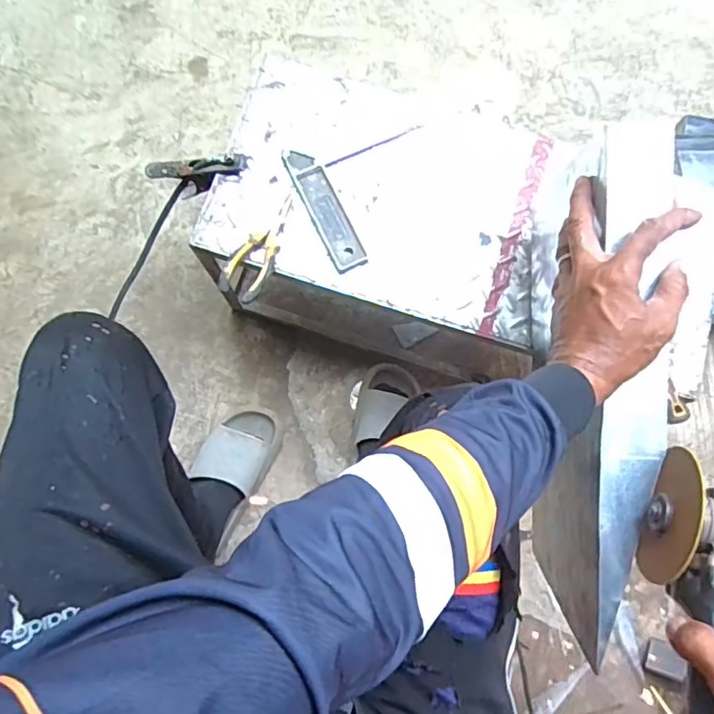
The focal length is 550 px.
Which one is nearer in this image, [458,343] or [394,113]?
[394,113]

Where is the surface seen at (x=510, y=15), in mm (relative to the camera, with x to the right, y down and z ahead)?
(322, -715, 1145)

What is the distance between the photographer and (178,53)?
3.602 feet

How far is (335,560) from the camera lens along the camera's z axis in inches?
9.53

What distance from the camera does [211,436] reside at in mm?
903

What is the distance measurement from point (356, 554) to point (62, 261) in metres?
0.943

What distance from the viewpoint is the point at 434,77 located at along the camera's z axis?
110.8 cm

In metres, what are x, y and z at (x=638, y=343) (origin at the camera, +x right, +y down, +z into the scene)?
(0.203, -0.010, 0.396)

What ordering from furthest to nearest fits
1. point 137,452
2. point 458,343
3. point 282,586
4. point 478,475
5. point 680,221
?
1. point 458,343
2. point 137,452
3. point 680,221
4. point 478,475
5. point 282,586

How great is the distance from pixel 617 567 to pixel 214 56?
1126 millimetres

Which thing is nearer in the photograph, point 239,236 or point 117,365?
point 117,365

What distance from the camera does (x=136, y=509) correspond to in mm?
447

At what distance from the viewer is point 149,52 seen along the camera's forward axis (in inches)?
43.13

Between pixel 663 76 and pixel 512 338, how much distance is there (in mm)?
820

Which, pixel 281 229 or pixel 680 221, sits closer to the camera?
pixel 680 221

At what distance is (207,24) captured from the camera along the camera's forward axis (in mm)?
1113

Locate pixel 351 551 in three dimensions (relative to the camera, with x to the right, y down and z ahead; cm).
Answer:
(-0.2, 9.0, 25.3)

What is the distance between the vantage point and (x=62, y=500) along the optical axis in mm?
423

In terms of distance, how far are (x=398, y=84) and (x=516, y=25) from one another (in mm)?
286

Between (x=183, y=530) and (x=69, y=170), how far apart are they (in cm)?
82.7

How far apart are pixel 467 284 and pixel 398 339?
0.296 m

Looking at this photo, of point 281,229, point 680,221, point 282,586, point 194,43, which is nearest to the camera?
point 282,586

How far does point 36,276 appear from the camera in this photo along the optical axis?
96.8cm
